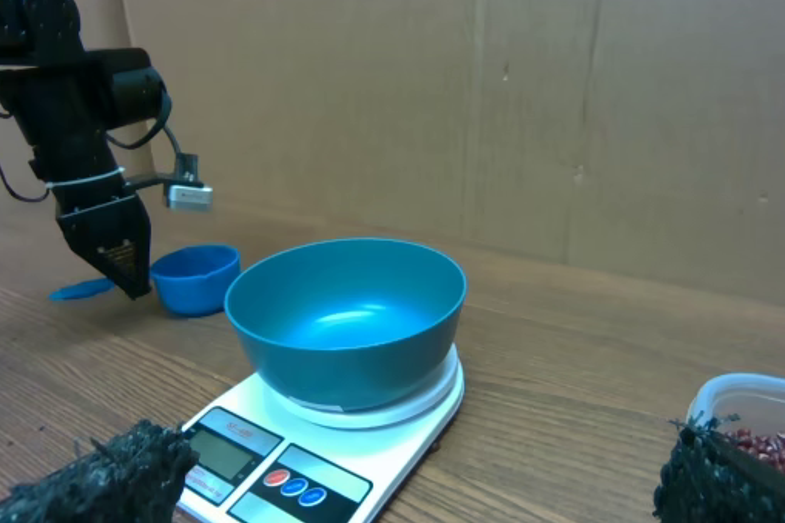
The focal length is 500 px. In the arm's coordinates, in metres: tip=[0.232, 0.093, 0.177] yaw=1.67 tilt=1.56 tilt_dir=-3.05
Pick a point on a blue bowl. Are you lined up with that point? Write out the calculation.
Blue bowl: pixel (344, 309)
Going straight down, the gripper lands: below the image
Offset right in the image ≈ -0.073 m
Offset up in the image ≈ 0.306 m
Image right, in the arm's axes = (cos(yaw), sin(yaw)) = (cos(1.67), sin(1.67)) = (-0.099, 0.995)
Image up, in the arm's axes = (-sin(yaw), cos(yaw)) = (-0.995, -0.099)
Move = offset right · image right + offset up · image up = -0.073 · (-0.099, 0.995) + 0.306 · (-0.995, -0.099) = (-0.297, -0.103) m
Goal = tip + move = (0.232, 0.093) + (-0.297, -0.103) = (-0.065, -0.010) m
Distance to move = √((-0.297)² + (-0.103)²) = 0.314 m
Lined up (within 0.02 m)? 0.314 ≥ 0.02, so no
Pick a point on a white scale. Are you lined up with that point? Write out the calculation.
White scale: pixel (299, 472)
Going straight down, the gripper lands: below the image
Offset right in the image ≈ -0.078 m
Offset up in the image ≈ 0.153 m
Image right, in the arm's axes = (cos(yaw), sin(yaw)) = (cos(1.67), sin(1.67)) = (-0.099, 0.995)
Image up, in the arm's axes = (-sin(yaw), cos(yaw)) = (-0.995, -0.099)
Move = offset right · image right + offset up · image up = -0.078 · (-0.099, 0.995) + 0.153 · (-0.995, -0.099) = (-0.145, -0.093) m
Goal = tip + move = (0.232, 0.093) + (-0.145, -0.093) = (0.087, 0.000) m
Distance to move = √((-0.145)² + (-0.093)²) = 0.172 m
Lined up (within 0.02 m)? 0.172 ≥ 0.02, so no
